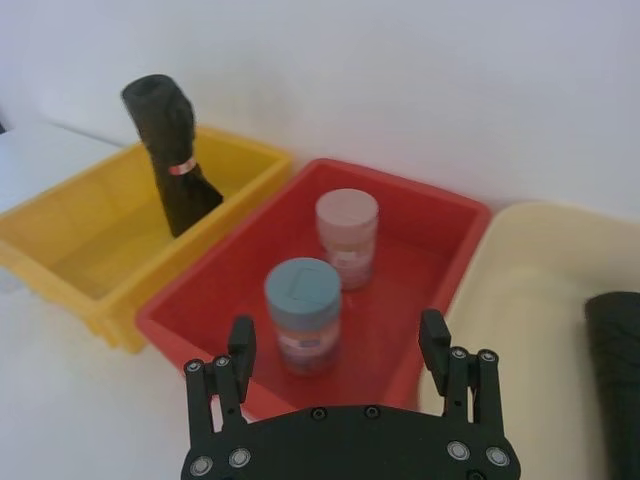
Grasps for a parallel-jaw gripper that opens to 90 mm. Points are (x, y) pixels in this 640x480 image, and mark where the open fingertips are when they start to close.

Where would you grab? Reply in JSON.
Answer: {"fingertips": [[255, 318], [354, 307]]}

